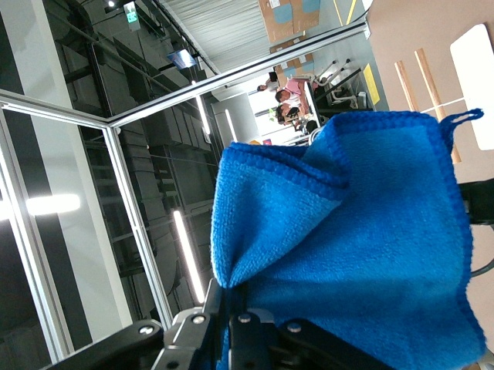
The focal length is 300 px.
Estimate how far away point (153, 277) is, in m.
1.34
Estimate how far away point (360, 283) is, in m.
0.14
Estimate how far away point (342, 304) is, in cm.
14.5
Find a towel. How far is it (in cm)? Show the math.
Pixel: (343, 230)
Endpoints: (211, 242), (471, 239)
Apparent size = √((471 − 211)² + (242 − 239)²) = 260 px
Real size ≈ 12.1 cm
Distance from the camera = focal length × real size ÷ apparent size = 300 × 12.1 ÷ 260 = 14.0 cm
